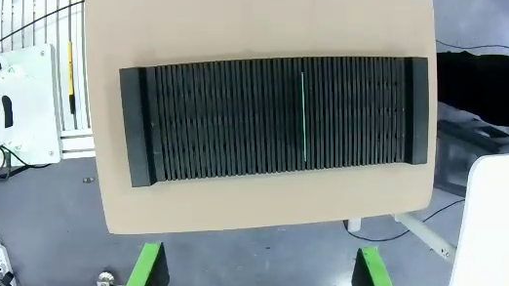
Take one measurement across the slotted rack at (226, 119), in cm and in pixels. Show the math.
True size ≈ 17.8 cm
Edge pixels: (272, 59), (282, 171)
Apparent size = sqrt((282 - 272)^2 + (171 - 59)^2) = 112 px
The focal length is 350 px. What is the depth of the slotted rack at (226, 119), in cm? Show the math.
Depth = focal length * true size / apparent size = 350 * 17.8 / 112 = 55.6 cm
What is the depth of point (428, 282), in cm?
176.7
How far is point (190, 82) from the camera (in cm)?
51.2
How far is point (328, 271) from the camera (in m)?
1.685
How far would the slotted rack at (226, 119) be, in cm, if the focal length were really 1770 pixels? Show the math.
Depth = focal length * true size / apparent size = 1770 * 17.8 / 112 = 281.3 cm
